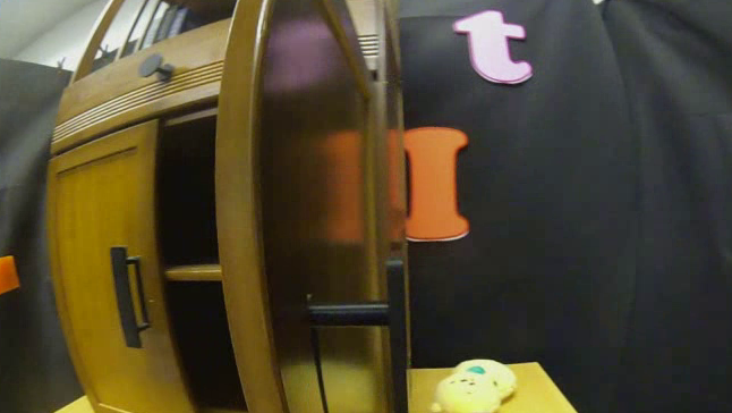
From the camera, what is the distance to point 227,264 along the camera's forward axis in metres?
0.11

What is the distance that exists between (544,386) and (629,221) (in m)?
0.51

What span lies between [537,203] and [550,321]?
0.995ft

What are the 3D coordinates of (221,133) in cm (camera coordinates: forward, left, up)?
(11.2, 4.8, 2.9)

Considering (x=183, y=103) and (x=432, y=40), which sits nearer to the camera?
(x=183, y=103)

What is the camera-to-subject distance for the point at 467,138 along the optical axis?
0.75 meters

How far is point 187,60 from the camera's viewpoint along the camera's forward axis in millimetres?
332

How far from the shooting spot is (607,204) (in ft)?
2.32

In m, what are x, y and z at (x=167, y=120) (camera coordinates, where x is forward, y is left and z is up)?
(0.330, 0.206, 0.110)

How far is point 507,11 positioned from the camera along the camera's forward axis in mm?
793

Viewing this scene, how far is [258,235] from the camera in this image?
0.11 metres

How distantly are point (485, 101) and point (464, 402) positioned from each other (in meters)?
0.68

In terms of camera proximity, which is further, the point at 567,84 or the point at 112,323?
the point at 567,84

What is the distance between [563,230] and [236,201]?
0.77 metres

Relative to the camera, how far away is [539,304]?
703mm

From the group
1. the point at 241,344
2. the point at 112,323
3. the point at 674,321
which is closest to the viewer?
the point at 241,344

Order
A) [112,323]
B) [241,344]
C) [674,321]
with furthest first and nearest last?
[674,321] → [112,323] → [241,344]

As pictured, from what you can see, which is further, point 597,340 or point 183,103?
point 597,340

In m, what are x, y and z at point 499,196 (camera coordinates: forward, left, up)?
(0.733, -0.279, 0.030)

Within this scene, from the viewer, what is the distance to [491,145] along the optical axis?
2.447ft

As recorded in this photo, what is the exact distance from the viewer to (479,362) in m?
0.48

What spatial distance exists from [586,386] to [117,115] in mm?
1088

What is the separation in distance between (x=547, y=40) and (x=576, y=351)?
2.912 feet
